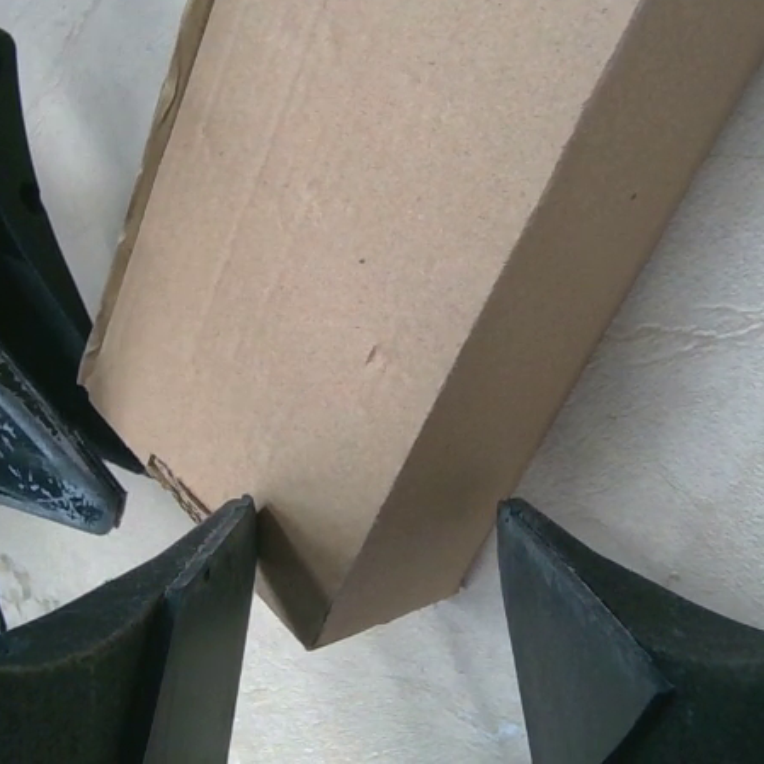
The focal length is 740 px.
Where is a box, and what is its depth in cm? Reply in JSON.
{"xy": [433, 142], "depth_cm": 12.1}
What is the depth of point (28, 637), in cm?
7.7
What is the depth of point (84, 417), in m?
0.203
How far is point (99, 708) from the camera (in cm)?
6.5
